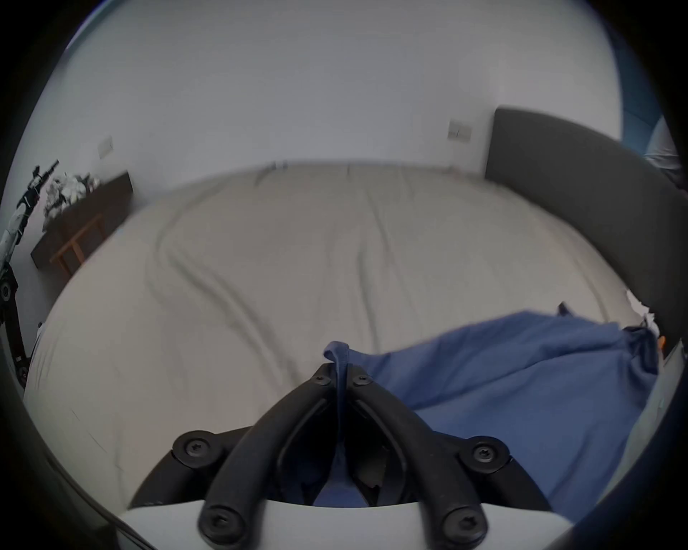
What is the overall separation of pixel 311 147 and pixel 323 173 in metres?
0.250

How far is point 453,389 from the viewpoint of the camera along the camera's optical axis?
15.1cm

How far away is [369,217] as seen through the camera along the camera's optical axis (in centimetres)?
41.9

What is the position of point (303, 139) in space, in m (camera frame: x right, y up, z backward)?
(-0.196, 0.655, -0.829)

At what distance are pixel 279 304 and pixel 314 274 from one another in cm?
6.6

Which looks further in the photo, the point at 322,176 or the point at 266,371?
the point at 322,176

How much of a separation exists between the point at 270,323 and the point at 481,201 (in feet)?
2.523

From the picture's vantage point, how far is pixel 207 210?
0.487 meters

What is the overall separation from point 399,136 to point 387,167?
19.0 cm

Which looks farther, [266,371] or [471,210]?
[471,210]

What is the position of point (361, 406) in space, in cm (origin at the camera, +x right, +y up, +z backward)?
(0.7, -5.2, -7.1)

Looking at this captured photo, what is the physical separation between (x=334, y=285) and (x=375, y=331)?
82 millimetres

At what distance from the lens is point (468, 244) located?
1.146ft

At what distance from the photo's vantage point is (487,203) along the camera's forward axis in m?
0.597

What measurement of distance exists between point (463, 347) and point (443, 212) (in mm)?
397

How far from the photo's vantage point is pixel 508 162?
0.799 metres

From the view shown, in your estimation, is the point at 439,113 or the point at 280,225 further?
the point at 439,113

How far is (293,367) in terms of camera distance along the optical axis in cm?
17.3

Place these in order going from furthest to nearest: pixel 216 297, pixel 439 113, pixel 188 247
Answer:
pixel 439 113 → pixel 188 247 → pixel 216 297

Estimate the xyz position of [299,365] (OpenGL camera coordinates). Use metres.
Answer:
(-0.041, -0.083, -0.174)

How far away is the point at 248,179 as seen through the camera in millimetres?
727

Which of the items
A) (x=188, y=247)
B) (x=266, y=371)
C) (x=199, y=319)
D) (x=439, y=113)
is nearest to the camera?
(x=266, y=371)

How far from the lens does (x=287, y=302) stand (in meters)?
0.234
